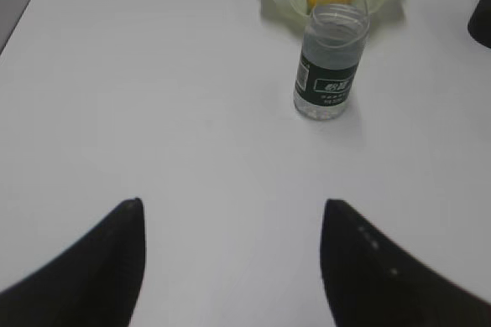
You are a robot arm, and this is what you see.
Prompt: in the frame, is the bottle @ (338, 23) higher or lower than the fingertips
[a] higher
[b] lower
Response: a

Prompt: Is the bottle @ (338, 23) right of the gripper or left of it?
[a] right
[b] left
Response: a

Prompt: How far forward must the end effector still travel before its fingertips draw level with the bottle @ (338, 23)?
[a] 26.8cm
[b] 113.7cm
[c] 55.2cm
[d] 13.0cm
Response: a

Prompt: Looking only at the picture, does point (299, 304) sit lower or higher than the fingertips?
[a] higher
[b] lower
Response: b

